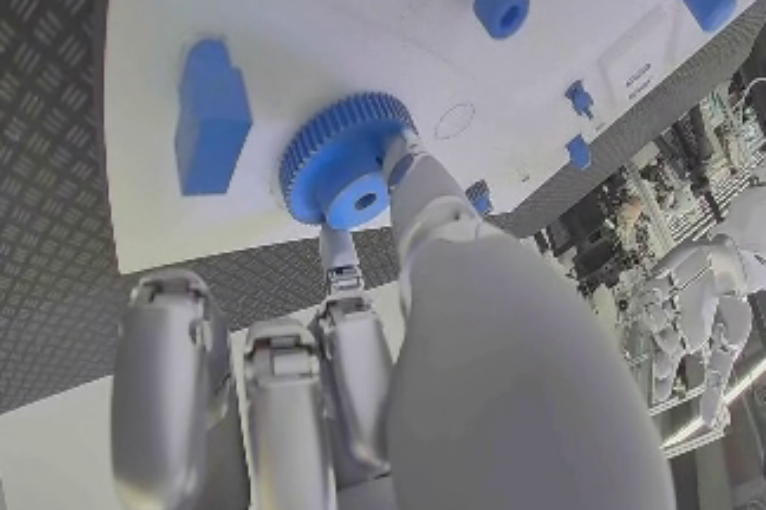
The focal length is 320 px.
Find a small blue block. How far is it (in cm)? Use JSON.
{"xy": [213, 119], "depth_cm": 5.4}
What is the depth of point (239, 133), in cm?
6.1
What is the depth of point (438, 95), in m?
0.133
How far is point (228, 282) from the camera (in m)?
0.178
